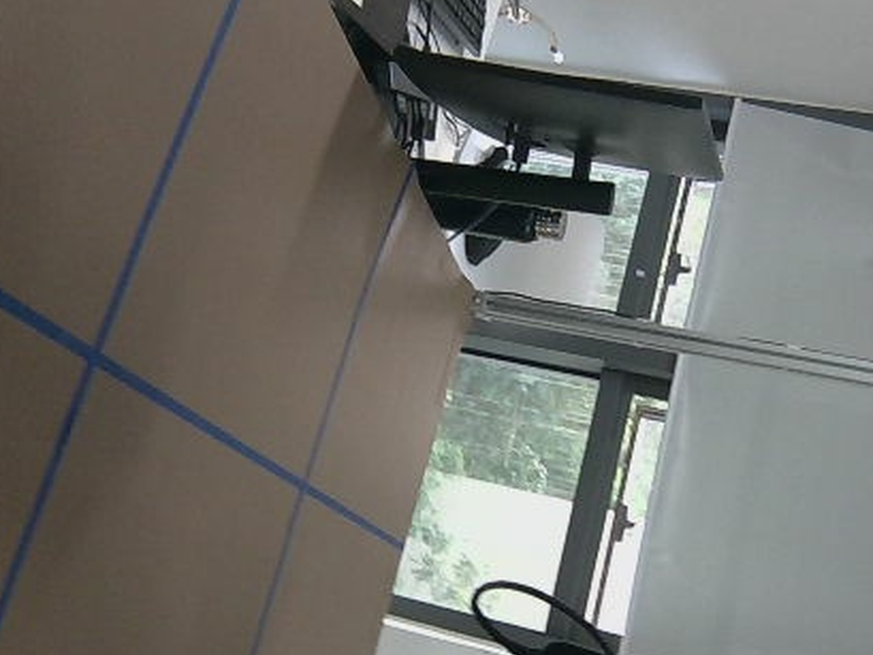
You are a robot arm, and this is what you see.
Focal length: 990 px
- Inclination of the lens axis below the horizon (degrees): 19
